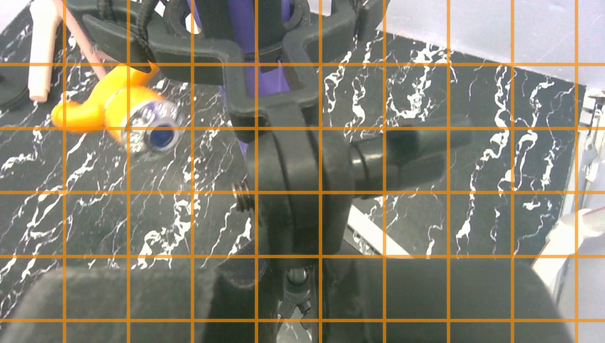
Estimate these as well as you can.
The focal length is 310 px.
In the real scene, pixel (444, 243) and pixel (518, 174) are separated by 0.157 m, point to point.
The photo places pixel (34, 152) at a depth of 0.549 m.
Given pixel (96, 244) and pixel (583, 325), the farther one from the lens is pixel (96, 244).
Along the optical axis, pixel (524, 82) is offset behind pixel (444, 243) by 0.074 m.
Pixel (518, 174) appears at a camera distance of 0.452 m.
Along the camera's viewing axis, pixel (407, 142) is 0.066 m out.
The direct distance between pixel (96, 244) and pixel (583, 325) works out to 0.665 m.
